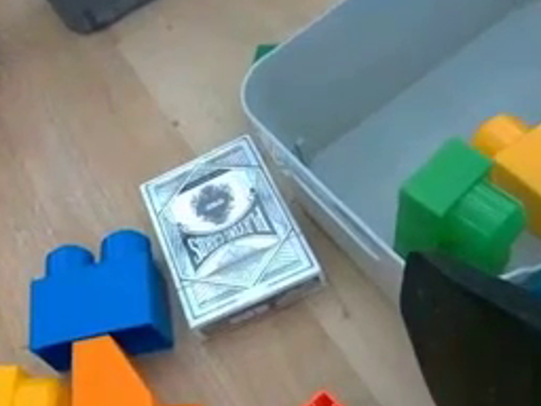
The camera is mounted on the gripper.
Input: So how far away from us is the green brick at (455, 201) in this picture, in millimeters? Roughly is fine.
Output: 271
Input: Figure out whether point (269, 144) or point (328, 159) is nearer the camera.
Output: point (269, 144)
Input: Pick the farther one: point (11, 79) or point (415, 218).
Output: point (11, 79)
